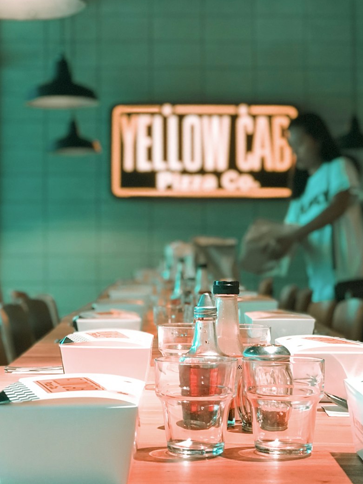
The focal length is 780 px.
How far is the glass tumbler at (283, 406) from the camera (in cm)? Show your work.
Edge pixels: (283, 356), (283, 455)
True span ≈ 13.3 cm
Apparent span = 455 - 356 = 99 px
Distance from the camera = focal length · true span / apparent span = 780 · 13.3 / 99 = 104.8 cm
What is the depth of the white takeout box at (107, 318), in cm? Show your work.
Edge pixels: (72, 320), (142, 319)
True span ≈ 17.8 cm
Apparent span = √((142 - 72)² + (320 - 319)²) = 70 px
Distance from the camera = focal length · true span / apparent span = 780 · 17.8 / 70 = 198.3 cm
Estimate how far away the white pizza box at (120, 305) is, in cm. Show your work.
Edge pixels: (93, 302), (146, 310)
True span ≈ 19.1 cm
Apparent span = √((146 - 93)² + (310 - 302)²) = 54 px
Distance from the camera = focal length · true span / apparent span = 780 · 19.1 / 54 = 275.9 cm
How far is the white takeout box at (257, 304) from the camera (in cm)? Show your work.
Edge pixels: (237, 306), (277, 306)
True span ≈ 12.7 cm
Apparent span = 277 - 237 = 40 px
Distance from the camera = focal length · true span / apparent span = 780 · 12.7 / 40 = 247.7 cm
